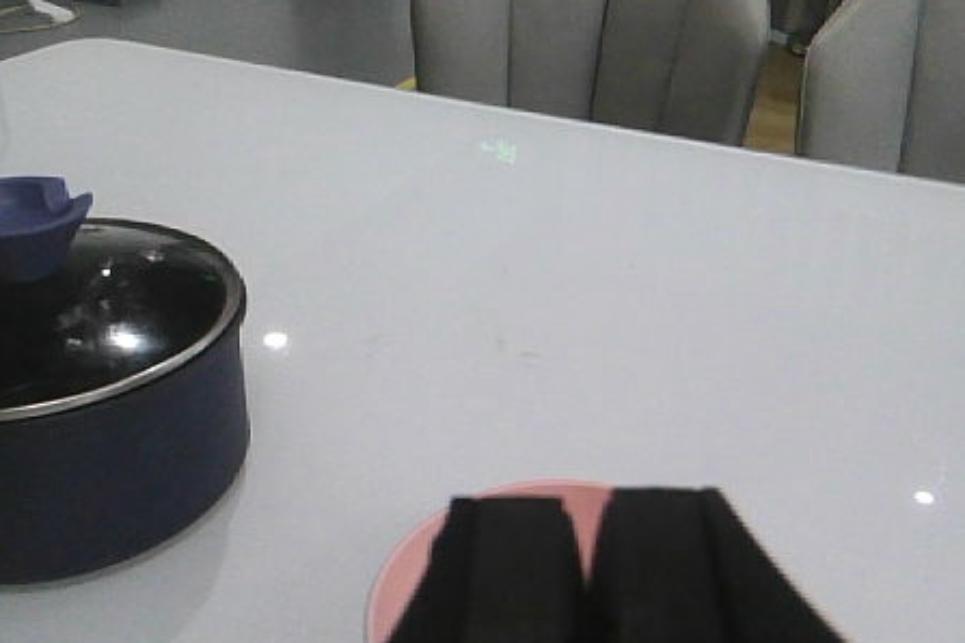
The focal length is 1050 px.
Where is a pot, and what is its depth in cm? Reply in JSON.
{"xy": [61, 393], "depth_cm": 41.3}
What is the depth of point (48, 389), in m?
0.424
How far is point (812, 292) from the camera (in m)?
0.691
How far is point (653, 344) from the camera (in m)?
0.629
